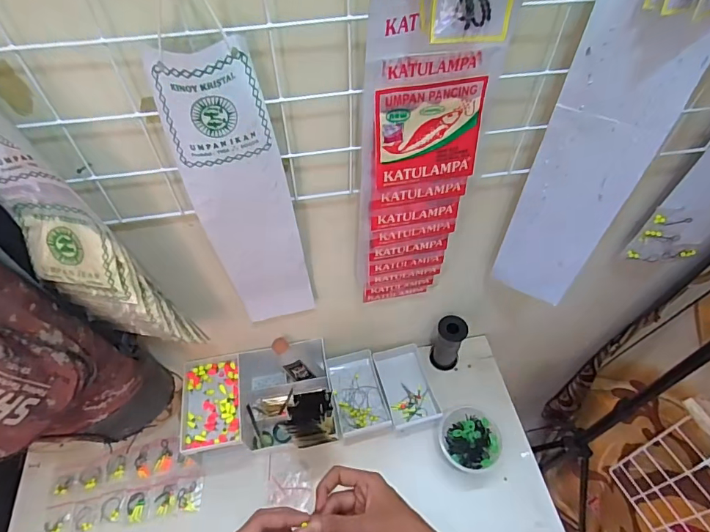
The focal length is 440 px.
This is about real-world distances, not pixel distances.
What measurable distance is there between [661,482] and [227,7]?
3.236 ft

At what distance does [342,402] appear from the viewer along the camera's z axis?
755mm

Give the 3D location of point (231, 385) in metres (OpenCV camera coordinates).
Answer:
(-0.198, 0.192, 0.698)

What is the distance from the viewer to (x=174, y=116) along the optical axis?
0.348 meters

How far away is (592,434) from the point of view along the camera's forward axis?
2.975 feet

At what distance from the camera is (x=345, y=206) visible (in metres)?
0.495

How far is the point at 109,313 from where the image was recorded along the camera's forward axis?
0.468m

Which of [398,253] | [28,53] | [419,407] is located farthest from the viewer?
[419,407]

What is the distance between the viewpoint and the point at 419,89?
1.209 feet

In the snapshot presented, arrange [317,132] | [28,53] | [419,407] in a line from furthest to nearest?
1. [419,407]
2. [317,132]
3. [28,53]

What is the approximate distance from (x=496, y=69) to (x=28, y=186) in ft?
1.382

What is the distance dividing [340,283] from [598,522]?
99.7cm

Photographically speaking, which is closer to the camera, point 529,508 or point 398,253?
point 398,253

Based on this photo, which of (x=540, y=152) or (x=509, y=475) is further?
(x=509, y=475)

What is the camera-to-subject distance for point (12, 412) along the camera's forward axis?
0.440 m

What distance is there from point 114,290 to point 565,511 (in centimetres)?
126.3

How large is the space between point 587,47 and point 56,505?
90.8cm

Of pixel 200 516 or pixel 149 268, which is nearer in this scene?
pixel 149 268

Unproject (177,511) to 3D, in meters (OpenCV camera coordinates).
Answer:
(-0.269, 0.373, 0.662)

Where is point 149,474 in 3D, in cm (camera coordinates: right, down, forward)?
(-32.7, 33.2, 69.4)

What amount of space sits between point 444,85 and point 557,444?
90.4cm

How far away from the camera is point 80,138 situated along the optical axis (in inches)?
14.66

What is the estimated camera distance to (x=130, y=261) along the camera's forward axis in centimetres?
42.8
